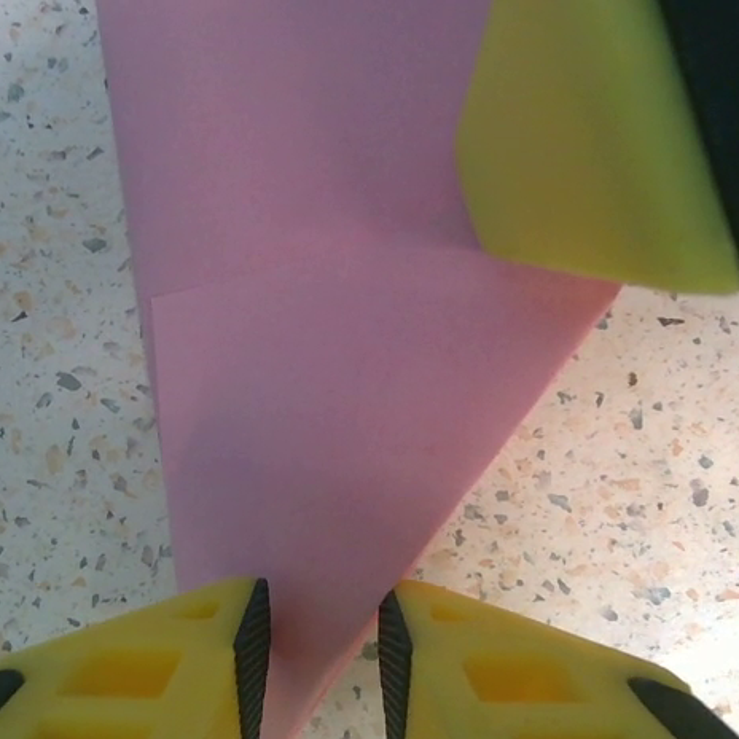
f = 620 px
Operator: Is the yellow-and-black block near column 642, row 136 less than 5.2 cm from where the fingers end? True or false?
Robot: false
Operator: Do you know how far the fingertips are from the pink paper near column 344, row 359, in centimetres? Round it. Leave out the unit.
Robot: 4
